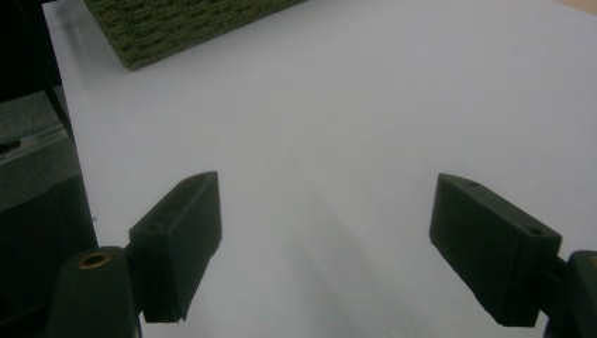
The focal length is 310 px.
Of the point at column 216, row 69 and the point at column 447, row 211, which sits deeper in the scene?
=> point at column 216, row 69
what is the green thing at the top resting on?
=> on a flat white surface
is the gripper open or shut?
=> it's open, with a wide gap between its two fingers.
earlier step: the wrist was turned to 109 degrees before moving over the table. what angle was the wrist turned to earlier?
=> it was turned to 109 degrees.
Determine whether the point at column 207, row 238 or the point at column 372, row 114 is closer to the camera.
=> point at column 207, row 238
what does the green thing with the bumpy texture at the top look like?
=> it looks like part of a woven basket, though only its lower edge is in view.
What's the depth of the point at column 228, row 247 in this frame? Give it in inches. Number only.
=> 7.7
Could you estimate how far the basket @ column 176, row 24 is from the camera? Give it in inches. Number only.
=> 12.4
